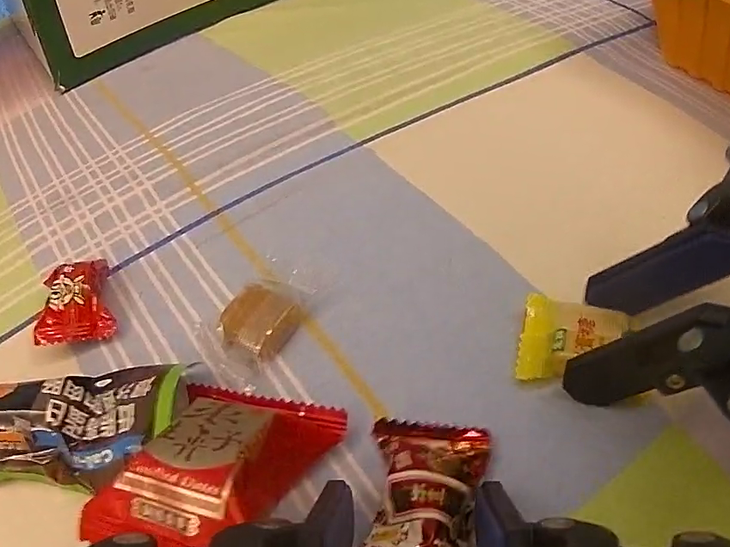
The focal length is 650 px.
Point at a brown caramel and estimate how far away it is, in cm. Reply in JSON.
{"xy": [260, 322], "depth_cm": 20.6}
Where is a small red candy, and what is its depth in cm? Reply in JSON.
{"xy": [75, 304], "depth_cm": 20.5}
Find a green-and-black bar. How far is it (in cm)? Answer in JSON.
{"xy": [39, 428], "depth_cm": 16.8}
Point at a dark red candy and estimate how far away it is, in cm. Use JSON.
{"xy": [427, 516], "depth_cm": 15.1}
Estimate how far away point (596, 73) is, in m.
0.312
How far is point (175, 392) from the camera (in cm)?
17.6
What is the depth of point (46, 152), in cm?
28.5
